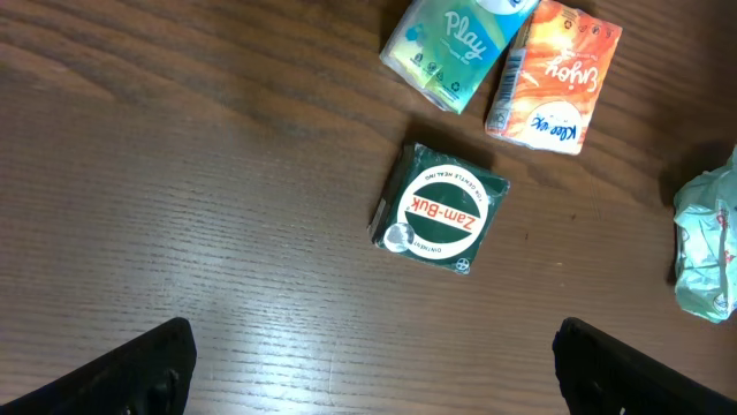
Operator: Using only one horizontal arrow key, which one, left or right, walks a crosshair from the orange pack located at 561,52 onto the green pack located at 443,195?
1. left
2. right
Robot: 1
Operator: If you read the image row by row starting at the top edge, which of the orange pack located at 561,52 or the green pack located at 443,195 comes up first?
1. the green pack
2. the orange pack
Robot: 2
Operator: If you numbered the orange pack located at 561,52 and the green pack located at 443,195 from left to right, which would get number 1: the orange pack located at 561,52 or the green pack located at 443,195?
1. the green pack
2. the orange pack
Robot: 1
